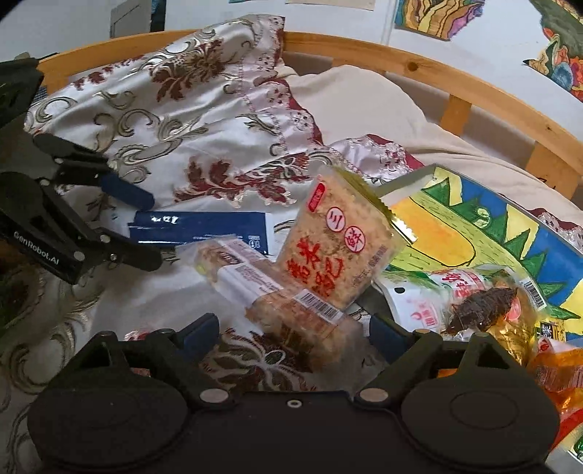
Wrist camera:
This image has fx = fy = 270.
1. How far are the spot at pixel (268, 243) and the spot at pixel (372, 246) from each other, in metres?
0.123 m.
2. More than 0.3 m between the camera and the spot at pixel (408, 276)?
No.
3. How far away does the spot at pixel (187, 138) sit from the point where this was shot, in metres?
0.292 m.
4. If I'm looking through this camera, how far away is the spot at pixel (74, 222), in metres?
0.116 m.
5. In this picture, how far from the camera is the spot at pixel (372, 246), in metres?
0.153 m.
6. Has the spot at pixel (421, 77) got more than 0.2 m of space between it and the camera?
Yes.
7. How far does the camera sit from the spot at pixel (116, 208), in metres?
0.219 m.
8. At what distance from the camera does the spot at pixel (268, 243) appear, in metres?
0.255 m.
